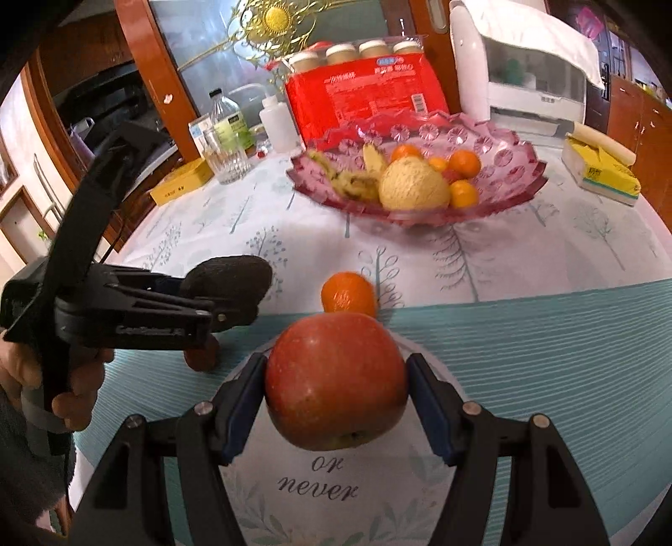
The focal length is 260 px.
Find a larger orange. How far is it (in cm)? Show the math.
Location: (346, 290)
Endpoints: (321, 289), (374, 295)
Size in pixels = √((374 - 321)² + (295 - 289)²) = 53 px
Actual size ≈ 3.6 cm
Depth = focal length · actual size / size in pixels = 260 · 3.6 / 53 = 17.7 cm
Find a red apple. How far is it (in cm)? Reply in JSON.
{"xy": [337, 381], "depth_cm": 8.4}
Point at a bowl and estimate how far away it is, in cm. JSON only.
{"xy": [509, 179], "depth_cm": 20.6}
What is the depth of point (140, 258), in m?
0.379
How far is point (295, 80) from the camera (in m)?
0.318
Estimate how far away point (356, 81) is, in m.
0.323
